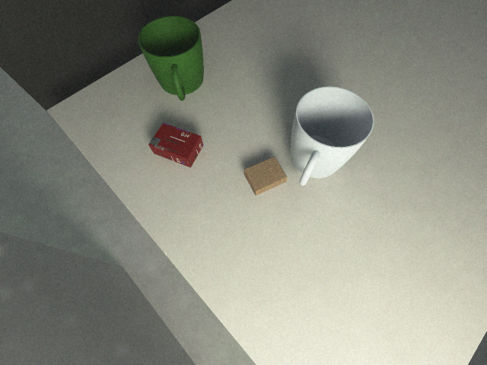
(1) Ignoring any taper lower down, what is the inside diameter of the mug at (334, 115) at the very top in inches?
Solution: 3.7 inches
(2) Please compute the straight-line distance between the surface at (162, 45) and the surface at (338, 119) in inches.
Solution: 13.2 inches
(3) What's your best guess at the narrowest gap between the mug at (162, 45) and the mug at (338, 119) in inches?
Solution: 7.2 inches
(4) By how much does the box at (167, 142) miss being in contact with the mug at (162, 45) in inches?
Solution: 1.9 inches
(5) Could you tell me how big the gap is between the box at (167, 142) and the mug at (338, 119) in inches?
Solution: 5.4 inches
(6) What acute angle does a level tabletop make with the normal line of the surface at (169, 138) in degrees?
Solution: 90 degrees
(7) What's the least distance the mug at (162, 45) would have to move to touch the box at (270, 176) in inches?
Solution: 6.2 inches
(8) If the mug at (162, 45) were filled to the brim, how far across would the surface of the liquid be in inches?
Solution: 3.7 inches
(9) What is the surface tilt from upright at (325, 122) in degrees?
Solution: 7 degrees
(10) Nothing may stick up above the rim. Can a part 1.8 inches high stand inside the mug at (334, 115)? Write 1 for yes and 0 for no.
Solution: 1
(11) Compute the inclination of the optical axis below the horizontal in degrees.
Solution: 65 degrees
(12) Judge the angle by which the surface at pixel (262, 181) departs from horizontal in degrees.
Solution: 0 degrees
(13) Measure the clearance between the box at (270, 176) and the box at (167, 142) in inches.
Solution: 3.2 inches
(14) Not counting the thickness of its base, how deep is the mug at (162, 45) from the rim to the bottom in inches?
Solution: 3.1 inches
